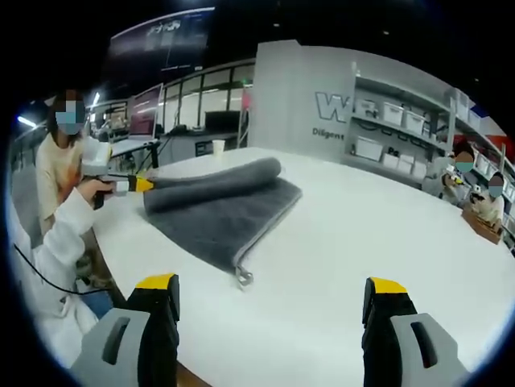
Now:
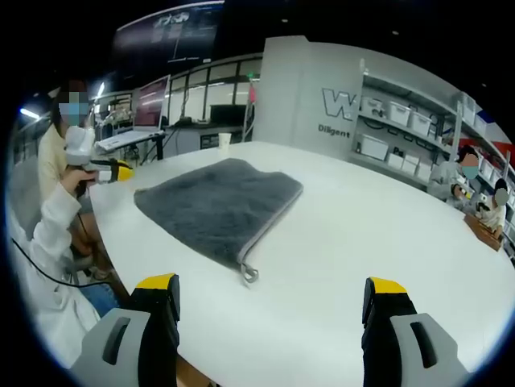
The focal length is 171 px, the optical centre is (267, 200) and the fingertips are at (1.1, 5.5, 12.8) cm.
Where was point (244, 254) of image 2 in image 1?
[239, 257]
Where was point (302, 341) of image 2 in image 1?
[299, 342]
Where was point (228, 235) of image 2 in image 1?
[225, 240]
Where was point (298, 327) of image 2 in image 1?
[294, 329]
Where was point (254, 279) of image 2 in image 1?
[249, 282]
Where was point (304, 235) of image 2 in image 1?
[301, 238]
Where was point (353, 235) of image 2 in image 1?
[350, 236]
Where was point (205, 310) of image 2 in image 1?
[202, 313]
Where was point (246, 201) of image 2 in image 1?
[243, 206]
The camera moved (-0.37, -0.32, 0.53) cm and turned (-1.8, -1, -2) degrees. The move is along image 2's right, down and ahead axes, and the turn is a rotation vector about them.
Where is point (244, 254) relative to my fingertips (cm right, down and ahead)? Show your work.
Same point in image 1: (239, 257)
Lens distortion: small
Corrected for the turn = (239, 257) rotated by (1.8, 1, 2) degrees = (240, 250)
Parallax in x = 240 − 244 = -4 px, too small to triangulate
Estimated depth ≈ 22.9 cm
Right of the camera ≈ -3.3 cm
Down from the camera ≈ 7.4 cm
Offset = (right, down, depth) − fingertips = (-3.3, 7.4, 22.9) − (1.1, 5.5, 12.8) = (-4.4, 1.9, 10.1) cm
Between the fingers? no
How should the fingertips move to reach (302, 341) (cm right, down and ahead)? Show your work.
Same point in image 1: (299, 342)
Lens distortion: too large to triangulate
Estimated depth ≈ 13.7 cm
Right of the camera ≈ 3.9 cm
Down from the camera ≈ 15.4 cm
Offset = (right, down, depth) − fingertips = (3.9, 15.4, 13.7) − (1.1, 5.5, 12.8) = (2.8, 9.9, 0.9) cm
Between the fingers? no
